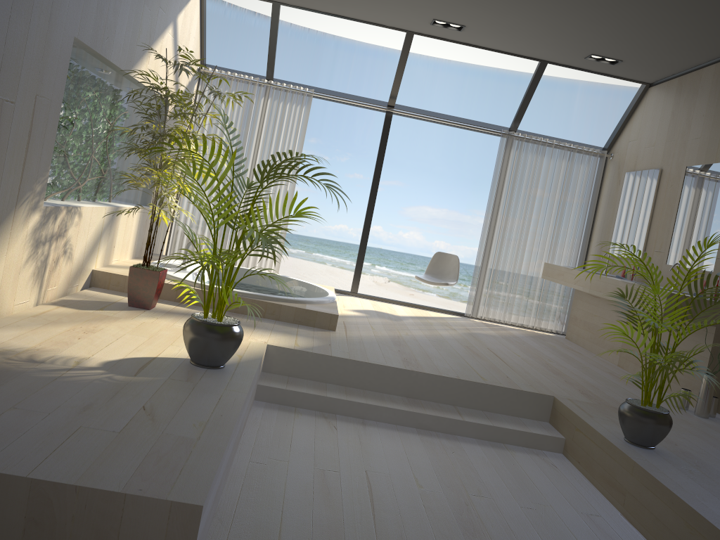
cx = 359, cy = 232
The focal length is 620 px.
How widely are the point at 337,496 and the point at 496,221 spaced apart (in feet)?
15.3

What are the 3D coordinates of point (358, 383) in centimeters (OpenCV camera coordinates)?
(-1, 93, 385)

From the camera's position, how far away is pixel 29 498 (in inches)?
67.3

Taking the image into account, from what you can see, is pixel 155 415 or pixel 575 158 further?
pixel 575 158

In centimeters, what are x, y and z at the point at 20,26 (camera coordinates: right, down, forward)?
(-159, -96, 291)

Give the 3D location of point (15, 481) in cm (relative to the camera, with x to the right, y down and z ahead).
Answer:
(-94, 68, 170)

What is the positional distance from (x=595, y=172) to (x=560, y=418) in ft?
12.4

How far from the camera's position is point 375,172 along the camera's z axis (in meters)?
6.80

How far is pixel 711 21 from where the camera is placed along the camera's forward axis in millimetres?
4508

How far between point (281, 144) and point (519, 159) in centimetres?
258

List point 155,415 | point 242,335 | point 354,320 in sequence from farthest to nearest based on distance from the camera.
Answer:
point 354,320 > point 242,335 > point 155,415

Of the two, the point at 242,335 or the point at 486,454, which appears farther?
the point at 486,454

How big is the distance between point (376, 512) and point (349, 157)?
586 inches

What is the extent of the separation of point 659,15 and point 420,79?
41.8 ft

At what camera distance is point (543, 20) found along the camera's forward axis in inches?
202

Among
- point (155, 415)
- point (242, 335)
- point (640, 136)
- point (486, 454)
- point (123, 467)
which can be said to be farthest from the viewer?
point (640, 136)

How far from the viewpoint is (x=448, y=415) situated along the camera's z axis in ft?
12.0

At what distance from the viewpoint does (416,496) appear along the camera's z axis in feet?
8.86

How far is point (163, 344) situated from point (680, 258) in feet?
13.8

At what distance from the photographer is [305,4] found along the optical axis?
5925 millimetres

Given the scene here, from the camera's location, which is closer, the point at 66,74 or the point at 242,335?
the point at 242,335

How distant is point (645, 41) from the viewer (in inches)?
203

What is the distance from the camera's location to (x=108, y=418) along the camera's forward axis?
2218mm
